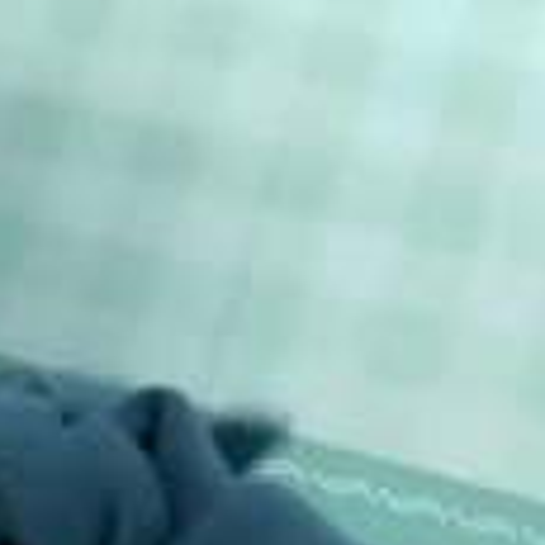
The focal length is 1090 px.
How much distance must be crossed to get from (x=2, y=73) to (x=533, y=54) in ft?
1.02

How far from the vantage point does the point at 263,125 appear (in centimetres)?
63.8

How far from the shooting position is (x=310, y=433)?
573mm

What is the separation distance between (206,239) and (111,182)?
67mm

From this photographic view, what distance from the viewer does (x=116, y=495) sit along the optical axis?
0.18 m

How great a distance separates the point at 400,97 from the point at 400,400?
0.584ft

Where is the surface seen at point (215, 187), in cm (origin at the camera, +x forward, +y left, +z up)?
(62.5, 3.2, 4.9)

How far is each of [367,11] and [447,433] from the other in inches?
9.97

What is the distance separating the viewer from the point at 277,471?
22.18 inches

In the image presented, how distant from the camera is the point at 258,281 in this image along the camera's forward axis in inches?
23.80

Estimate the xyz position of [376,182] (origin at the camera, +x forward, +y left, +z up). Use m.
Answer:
(0.624, -0.057, 0.050)

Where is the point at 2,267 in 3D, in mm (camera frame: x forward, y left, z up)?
(610, 154, 3)

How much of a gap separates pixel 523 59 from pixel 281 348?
21.8cm

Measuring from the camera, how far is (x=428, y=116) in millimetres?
637

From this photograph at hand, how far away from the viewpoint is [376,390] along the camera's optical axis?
581 mm

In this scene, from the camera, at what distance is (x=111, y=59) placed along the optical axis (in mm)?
654

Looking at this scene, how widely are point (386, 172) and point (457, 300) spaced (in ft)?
0.27

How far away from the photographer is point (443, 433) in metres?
0.57
